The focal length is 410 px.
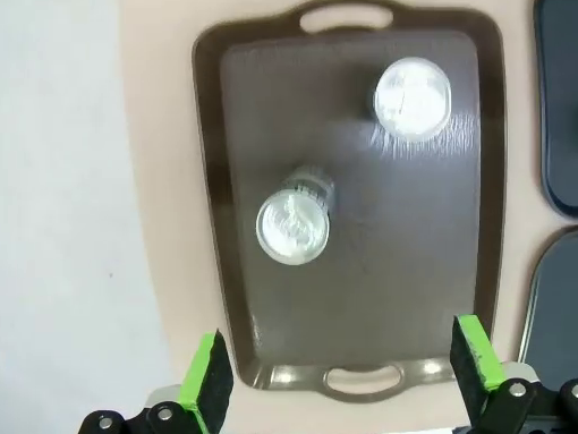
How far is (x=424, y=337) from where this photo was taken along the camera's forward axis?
432mm

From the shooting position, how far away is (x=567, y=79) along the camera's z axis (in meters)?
0.332

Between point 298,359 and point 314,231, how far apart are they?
0.233 meters

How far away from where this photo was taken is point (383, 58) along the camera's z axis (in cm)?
35.2

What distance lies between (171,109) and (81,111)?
0.111m

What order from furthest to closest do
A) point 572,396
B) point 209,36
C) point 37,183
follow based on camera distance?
point 37,183 > point 209,36 > point 572,396

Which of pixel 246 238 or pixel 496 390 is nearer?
pixel 496 390

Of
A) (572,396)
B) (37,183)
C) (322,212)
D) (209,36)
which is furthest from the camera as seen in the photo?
(37,183)

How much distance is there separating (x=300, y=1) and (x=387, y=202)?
8.27 inches

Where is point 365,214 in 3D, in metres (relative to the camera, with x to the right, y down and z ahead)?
(0.075, -0.002, 0.397)

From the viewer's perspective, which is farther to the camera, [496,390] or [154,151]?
[154,151]

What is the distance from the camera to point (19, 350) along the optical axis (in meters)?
0.527

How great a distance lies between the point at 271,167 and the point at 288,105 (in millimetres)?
61

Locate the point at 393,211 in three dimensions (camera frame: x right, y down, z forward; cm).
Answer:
(10.3, -0.6, 39.3)

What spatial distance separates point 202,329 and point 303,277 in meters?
0.141

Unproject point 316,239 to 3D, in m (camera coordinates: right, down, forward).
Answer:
(0.019, 0.016, 0.285)

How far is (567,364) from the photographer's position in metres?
0.428

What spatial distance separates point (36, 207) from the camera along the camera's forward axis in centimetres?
44.4

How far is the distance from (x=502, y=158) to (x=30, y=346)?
673 mm

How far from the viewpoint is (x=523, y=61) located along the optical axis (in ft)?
1.100

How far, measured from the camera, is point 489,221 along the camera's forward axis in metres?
0.379

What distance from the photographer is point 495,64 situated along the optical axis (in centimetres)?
33.1

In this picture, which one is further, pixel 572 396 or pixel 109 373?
pixel 109 373
